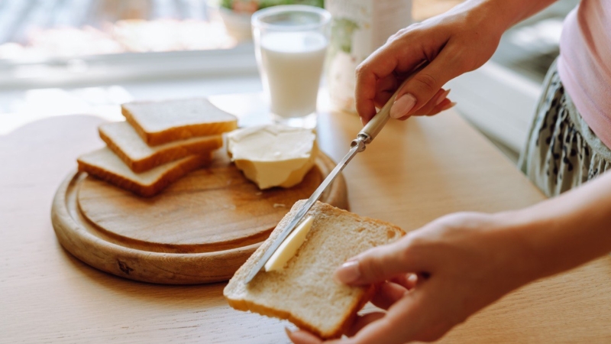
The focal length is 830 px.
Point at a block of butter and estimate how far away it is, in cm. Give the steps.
Location: (273, 154)
Edge pixels: (227, 150), (315, 157)
Size in the image = √((315 - 227)² + (157 - 150)²) = 88 px
True size ≈ 8.3 cm
Distance from the camera = focal length × true size / size in the image = 830 × 8.3 / 88 = 78.3 cm
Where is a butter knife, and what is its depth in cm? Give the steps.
Location: (331, 176)
Edge pixels: (244, 283), (421, 66)
Size in the image = √((421 - 244)² + (283 - 66)²) = 280 px
True size ≈ 22.4 cm
Distance from the camera = focal length × true size / size in the image = 830 × 22.4 / 280 = 66.4 cm
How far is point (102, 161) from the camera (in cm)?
79.6
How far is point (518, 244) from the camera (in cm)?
51.7
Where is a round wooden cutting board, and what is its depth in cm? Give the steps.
Location: (179, 221)
Edge pixels: (58, 237), (347, 202)
Size in the image = √((347 - 58)² + (237 - 202)²) = 291 px
True size ≈ 25.4 cm
Distance from the camera = focal length × true size / size in the image = 830 × 25.4 / 291 = 72.4 cm
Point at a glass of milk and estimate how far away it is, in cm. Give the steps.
Location: (291, 60)
Edge pixels: (289, 4), (294, 125)
Size in the image = √((294 - 289)² + (125 - 4)²) = 121 px
True size ≈ 13.1 cm
Distance from the camera = focal length × true size / size in the image = 830 × 13.1 / 121 = 89.9 cm
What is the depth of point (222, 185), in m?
0.787
